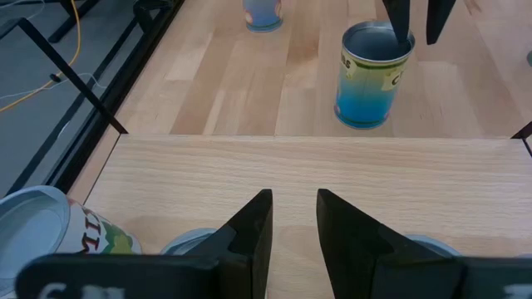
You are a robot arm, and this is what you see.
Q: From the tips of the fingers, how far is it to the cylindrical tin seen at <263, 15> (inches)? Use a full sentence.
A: The distance separating the cylindrical tin seen at <263, 15> from the fingertips is 16.3 inches.
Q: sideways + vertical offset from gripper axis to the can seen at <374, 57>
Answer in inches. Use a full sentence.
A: The in-plane displacement from the gripper axis to the can seen at <374, 57> amounts to 3.6 inches right and 2.1 inches up.
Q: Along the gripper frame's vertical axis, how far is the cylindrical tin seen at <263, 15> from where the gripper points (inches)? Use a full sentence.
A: For the arm to point straight at the cylindrical tin seen at <263, 15>, its up/down shift in the gripper's own frame is 4.6 inches up.
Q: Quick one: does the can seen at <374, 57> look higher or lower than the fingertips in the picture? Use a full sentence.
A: In the picture, the can seen at <374, 57> appears higher than the fingertips.
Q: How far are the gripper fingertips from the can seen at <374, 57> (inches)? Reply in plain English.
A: Distance from the fingertips to the can seen at <374, 57>: 8.1 inches.
